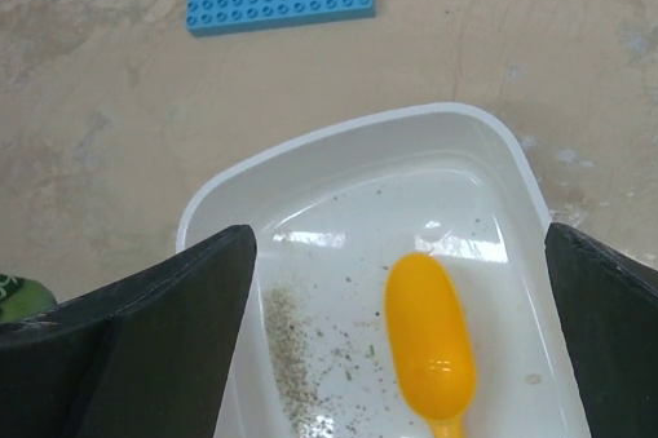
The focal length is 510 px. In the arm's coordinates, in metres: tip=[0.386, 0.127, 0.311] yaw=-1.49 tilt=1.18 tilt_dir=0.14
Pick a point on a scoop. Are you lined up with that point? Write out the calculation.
Scoop: at (423, 309)
Going straight down, the gripper lands at: (455, 293)
Offset right in the picture ≈ -0.023 m
Offset up in the picture ≈ -0.011 m
Picture right, in the arm's axes = (cos(yaw), sin(yaw)) = (cos(-1.49), sin(-1.49)) = (0.081, -0.997)
Picture up, in the arm's axes = (-sin(yaw), cos(yaw)) = (0.997, 0.081)
Move = offset right × picture right + offset up × picture up = -0.023 × (0.081, -0.997) + (-0.011) × (0.997, 0.081) = (-0.013, 0.022) m
Target = tip + move = (0.386, 0.127) + (-0.013, 0.022) = (0.373, 0.149) m
Distance to move = √((-0.013)² + 0.022²) = 0.026 m
Lined up (within 0.02 m)? 0.026 ≥ 0.02, so no
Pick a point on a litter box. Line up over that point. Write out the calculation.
Litter box: at (435, 178)
Going straight down, the gripper lands at: (455, 293)
Offset right in the picture ≈ -0.017 m
Offset up in the picture ≈ 0.102 m
Picture right, in the arm's axes = (cos(yaw), sin(yaw)) = (cos(-1.49), sin(-1.49)) = (0.081, -0.997)
Picture up, in the arm's axes = (-sin(yaw), cos(yaw)) = (0.997, 0.081)
Move = offset right × picture right + offset up × picture up = -0.017 × (0.081, -0.997) + 0.102 × (0.997, 0.081) = (0.100, 0.025) m
Target = tip + move = (0.386, 0.127) + (0.100, 0.025) = (0.486, 0.152) m
Distance to move = √(0.100² + 0.025²) = 0.103 m
Lined up already (within 0.02 m)? 0.103 ≥ 0.02, so no
